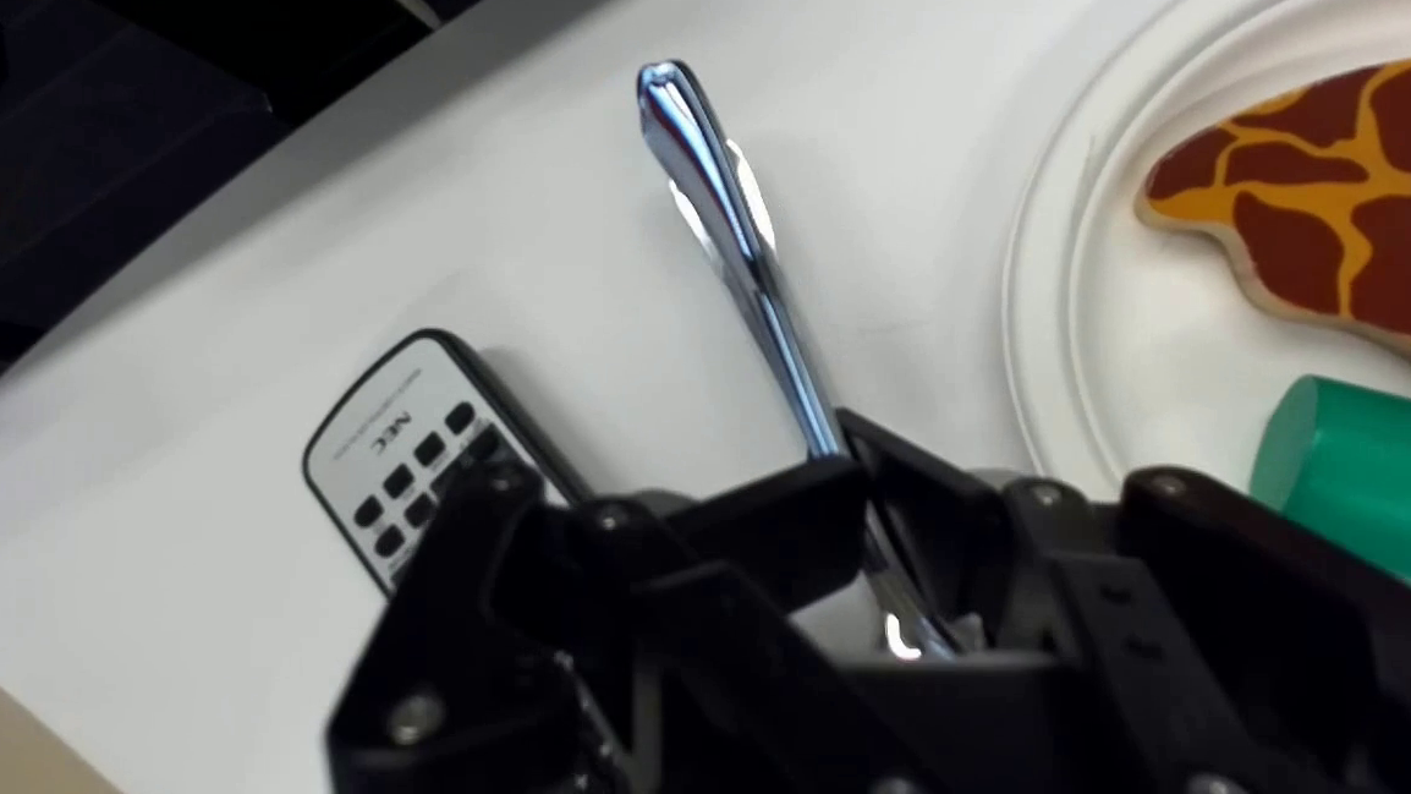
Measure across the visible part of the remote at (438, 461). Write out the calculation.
Actual size ~ 5.1 cm
Edge pixels: (343, 533), (517, 403)
Apparent size = sqrt((517 - 343)**2 + (533 - 403)**2) = 217 px
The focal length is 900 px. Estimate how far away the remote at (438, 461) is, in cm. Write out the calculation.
Distance from the camera = focal length * actual size / apparent size = 900 * 5.1 / 217 = 21.2 cm
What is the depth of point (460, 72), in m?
0.238
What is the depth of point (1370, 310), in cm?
15.8
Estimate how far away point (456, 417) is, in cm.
20.0
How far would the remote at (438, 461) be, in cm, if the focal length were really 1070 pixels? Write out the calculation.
Distance from the camera = focal length * actual size / apparent size = 1070 * 5.1 / 217 = 25.1 cm
